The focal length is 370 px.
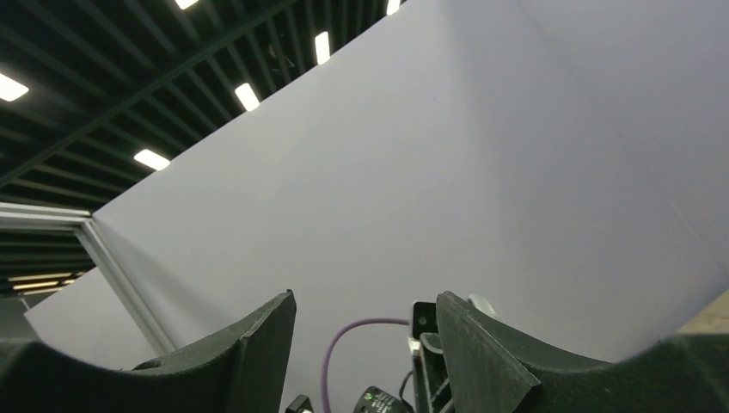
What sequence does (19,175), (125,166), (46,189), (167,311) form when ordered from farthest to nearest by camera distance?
(125,166) → (46,189) → (19,175) → (167,311)

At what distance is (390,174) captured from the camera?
2.653 ft

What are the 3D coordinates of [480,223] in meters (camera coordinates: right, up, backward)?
(0.235, -0.025, -0.803)

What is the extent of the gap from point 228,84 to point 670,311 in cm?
289.4

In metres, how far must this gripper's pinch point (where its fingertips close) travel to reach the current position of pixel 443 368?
0.234

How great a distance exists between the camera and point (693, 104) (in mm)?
637

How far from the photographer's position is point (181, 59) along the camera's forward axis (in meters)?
2.281

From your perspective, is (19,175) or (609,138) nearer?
(609,138)

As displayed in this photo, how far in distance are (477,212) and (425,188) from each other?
0.402 feet

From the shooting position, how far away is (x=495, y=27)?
841mm

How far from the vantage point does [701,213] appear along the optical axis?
2.505 feet

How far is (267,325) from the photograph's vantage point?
10.0 cm

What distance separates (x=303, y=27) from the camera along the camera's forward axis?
2.824 m

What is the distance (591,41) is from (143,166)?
10.630ft

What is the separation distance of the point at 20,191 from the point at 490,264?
294.8cm

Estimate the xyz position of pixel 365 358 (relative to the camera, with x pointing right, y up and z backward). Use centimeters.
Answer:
(-1.2, -30.5, -77.4)

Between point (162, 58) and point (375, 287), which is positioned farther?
point (162, 58)

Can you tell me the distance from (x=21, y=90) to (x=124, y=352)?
64.78 inches

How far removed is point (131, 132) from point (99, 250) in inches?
89.36

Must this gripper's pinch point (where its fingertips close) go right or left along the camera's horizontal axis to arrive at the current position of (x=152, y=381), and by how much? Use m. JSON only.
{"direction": "left", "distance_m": 0.025}

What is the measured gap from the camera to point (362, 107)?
2.692 feet

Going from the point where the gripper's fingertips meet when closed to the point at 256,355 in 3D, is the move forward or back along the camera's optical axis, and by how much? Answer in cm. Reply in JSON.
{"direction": "back", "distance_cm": 6.2}

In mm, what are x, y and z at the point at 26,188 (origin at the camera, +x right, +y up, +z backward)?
(-2215, 146, -2363)

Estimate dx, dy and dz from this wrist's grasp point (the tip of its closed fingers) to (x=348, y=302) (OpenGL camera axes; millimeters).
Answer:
(-47, -164, -635)

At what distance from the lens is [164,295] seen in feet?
2.555

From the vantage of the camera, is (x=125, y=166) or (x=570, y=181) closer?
(x=570, y=181)

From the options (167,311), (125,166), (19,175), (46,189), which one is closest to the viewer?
(167,311)
